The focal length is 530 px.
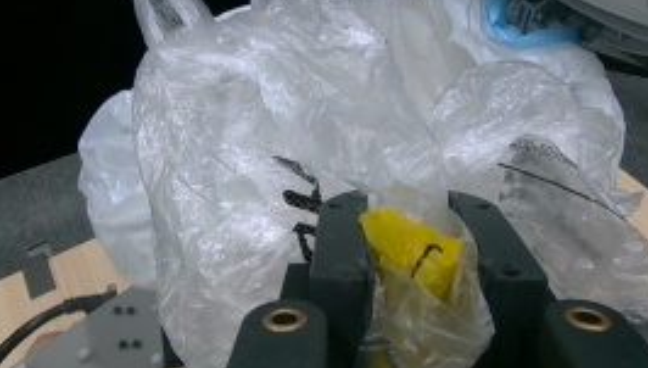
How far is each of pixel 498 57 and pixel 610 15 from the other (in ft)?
0.18

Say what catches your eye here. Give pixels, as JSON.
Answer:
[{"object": "clamped yellow packet", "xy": [410, 257]}]

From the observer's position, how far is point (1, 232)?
4.207 ft

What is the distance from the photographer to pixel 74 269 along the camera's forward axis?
0.47m

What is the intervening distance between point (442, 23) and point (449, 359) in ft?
0.88

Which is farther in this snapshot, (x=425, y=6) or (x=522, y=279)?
(x=425, y=6)

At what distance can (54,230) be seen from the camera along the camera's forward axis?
128.1 centimetres

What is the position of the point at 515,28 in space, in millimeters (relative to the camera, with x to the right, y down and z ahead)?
(101, -82, 274)

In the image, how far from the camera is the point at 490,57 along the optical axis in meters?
0.28

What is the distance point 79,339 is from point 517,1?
0.939ft

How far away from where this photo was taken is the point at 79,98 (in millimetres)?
1185

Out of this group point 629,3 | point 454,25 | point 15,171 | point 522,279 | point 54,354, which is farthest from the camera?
point 15,171

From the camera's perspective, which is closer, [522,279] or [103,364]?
[522,279]

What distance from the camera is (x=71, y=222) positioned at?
50.86 inches

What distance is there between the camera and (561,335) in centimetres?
6.4

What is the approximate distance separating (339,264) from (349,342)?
0.037 feet

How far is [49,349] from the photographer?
260 millimetres

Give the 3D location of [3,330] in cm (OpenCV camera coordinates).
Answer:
(-25.9, 11.9, 44.0)
